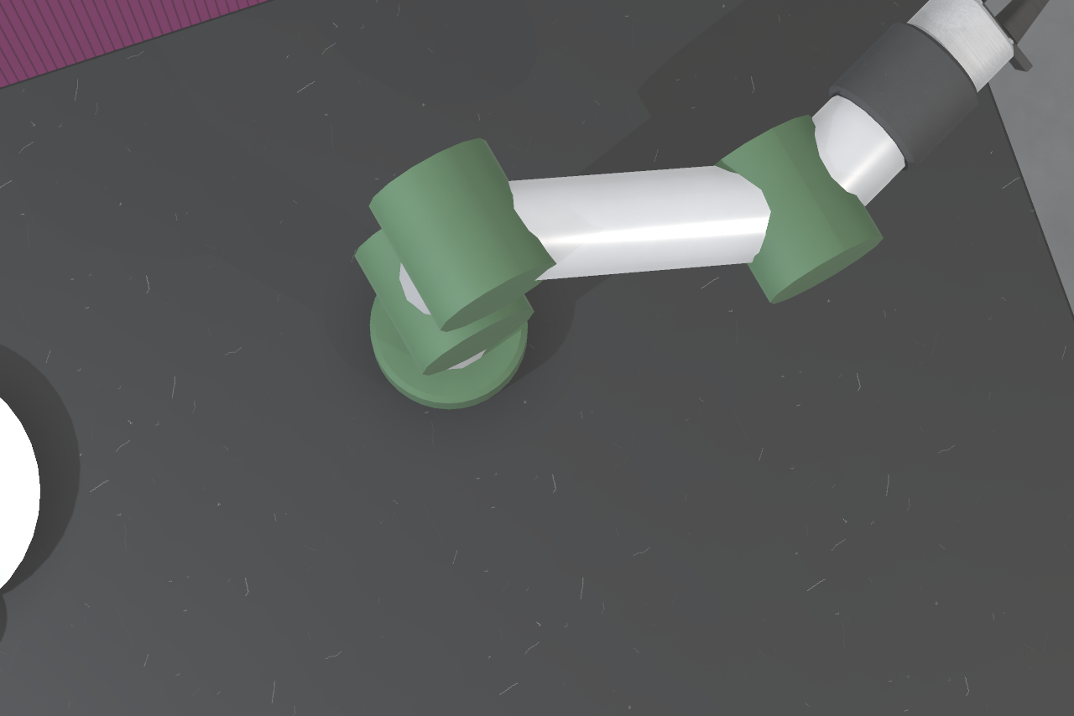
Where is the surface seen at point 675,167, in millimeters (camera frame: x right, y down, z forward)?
(96, -132, 2615)

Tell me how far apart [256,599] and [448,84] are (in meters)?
0.380

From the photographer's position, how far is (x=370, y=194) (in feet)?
8.565

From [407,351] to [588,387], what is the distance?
12.9cm

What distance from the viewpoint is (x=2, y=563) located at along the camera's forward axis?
8.347 ft

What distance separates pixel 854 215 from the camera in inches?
91.43

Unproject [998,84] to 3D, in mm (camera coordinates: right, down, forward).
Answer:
(426, -253, 3504)

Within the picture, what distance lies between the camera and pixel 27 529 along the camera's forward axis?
254.0cm

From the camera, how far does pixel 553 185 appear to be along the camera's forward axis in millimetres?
2293

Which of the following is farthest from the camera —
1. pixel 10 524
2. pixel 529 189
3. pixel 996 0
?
pixel 996 0

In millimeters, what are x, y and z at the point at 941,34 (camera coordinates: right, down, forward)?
(250, -200, 2347)

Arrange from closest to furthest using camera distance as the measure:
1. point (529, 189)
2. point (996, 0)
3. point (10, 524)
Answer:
point (529, 189) < point (10, 524) < point (996, 0)

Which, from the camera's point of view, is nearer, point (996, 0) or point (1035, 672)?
point (1035, 672)

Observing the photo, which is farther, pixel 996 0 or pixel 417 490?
pixel 996 0

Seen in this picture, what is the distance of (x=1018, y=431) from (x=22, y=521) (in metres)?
0.677

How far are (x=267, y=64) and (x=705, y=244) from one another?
0.448 m

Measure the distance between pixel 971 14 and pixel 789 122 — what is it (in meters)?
0.135

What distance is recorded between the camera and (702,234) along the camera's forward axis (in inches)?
90.83

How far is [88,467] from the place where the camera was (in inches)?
101.54

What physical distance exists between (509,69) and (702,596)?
389mm

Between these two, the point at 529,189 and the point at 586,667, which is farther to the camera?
the point at 586,667

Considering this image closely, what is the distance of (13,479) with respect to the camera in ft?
8.402

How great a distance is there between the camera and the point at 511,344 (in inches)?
100.74
